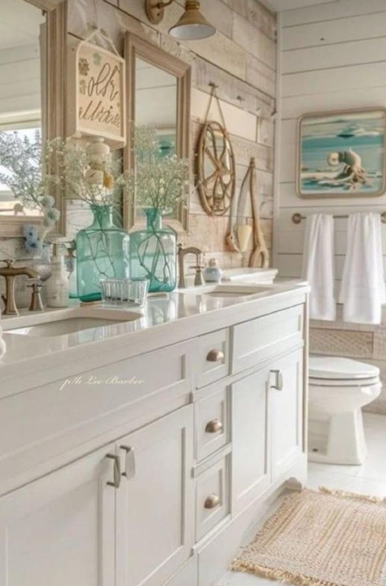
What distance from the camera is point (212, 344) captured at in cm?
171

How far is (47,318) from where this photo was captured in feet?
5.26

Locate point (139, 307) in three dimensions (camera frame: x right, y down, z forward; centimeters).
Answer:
(-15, 4, 169)

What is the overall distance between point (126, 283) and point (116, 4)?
1105mm

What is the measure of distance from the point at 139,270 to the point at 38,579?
119 centimetres

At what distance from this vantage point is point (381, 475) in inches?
105

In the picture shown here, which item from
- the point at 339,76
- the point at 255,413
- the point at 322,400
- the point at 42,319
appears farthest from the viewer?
the point at 339,76

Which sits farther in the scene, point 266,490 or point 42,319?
point 266,490

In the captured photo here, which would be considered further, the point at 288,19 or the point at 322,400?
the point at 288,19

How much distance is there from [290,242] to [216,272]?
1.24 metres

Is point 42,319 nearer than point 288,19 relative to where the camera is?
Yes

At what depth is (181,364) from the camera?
1544 mm

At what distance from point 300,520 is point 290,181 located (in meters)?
2.07

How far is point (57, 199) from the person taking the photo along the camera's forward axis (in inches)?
73.4

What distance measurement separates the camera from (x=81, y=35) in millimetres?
1942

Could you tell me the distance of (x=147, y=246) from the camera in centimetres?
210

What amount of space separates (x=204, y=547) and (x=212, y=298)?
0.80m

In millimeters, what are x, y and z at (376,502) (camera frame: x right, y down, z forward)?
(743, 848, 2381)

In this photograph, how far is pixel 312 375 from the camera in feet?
9.06

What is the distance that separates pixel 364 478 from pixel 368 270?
120 cm

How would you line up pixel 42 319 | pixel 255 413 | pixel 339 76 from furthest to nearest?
1. pixel 339 76
2. pixel 255 413
3. pixel 42 319

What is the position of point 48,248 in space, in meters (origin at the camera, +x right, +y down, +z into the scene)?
(-0.45, -0.14, 1.84)

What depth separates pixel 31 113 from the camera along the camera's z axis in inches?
68.8
